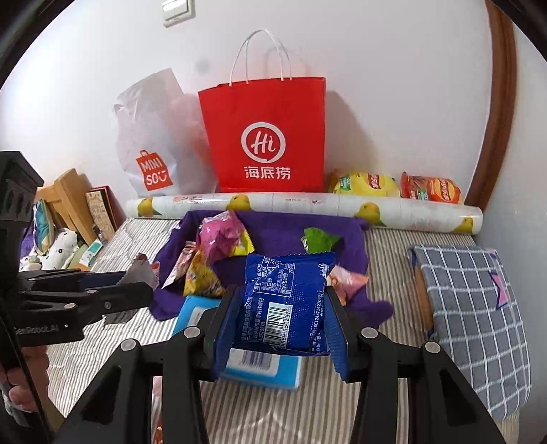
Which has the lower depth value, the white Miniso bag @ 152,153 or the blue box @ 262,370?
The blue box.
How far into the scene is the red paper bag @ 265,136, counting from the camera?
37.9 cm.
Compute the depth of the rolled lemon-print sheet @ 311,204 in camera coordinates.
39.8 cm.
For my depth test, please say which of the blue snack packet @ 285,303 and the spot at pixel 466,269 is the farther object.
The spot at pixel 466,269.
